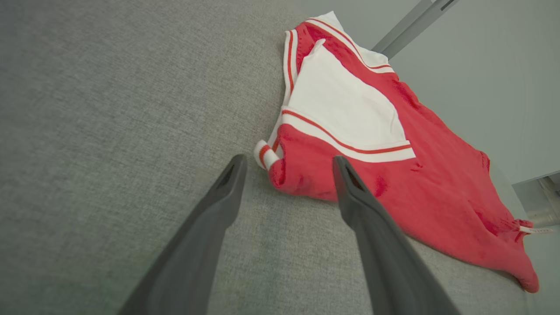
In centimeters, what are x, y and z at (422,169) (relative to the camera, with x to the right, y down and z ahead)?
(15.5, 2.1, 22.9)

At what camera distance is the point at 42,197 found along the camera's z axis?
0.269 feet

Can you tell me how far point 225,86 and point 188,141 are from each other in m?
0.05

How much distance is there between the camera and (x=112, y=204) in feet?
0.30

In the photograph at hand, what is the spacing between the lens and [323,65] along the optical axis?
0.21m

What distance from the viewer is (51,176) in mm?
86

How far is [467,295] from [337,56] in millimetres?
276

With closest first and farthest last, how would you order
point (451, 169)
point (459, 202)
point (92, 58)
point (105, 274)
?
point (105, 274) < point (92, 58) < point (459, 202) < point (451, 169)

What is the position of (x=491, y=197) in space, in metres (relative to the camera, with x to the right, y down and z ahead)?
(0.339, 0.075, 0.325)

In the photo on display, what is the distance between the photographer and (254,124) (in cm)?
14.9

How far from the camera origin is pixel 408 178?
0.20m

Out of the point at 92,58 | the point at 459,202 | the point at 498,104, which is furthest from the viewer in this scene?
the point at 498,104

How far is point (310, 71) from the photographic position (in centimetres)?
19.3

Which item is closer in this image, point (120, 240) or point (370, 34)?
point (120, 240)

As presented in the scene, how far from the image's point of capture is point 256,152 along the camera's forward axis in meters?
0.13

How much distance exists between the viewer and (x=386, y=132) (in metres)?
0.22

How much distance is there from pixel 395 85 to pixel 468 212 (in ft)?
0.61

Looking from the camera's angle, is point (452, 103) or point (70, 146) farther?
point (452, 103)

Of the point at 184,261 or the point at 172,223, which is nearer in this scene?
the point at 184,261

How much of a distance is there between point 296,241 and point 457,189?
9.34 inches

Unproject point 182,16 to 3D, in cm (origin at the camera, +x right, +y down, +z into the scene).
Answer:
(-7.5, -10.4, 16.2)

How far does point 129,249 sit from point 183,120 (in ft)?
0.23

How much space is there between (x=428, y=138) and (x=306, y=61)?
0.22 m
